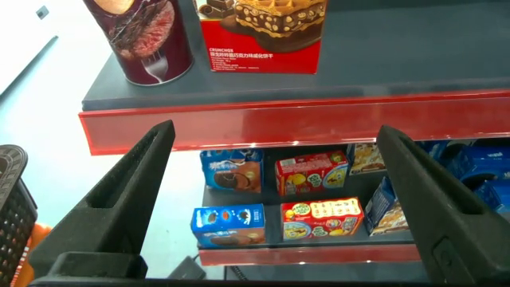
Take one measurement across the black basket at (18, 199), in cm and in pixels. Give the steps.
True size ~ 12.6 cm
Endpoints: (18, 146), (18, 264)
Size in pixels = 264 - 146 = 118 px
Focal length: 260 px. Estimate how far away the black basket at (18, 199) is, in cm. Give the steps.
Depth = focal length * true size / size in pixels = 260 * 12.6 / 118 = 27.8 cm
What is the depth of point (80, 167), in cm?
137.8
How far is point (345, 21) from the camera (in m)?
0.281
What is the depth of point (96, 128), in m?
0.225
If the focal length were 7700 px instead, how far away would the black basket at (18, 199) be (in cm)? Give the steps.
Depth = focal length * true size / size in pixels = 7700 * 12.6 / 118 = 822.2 cm
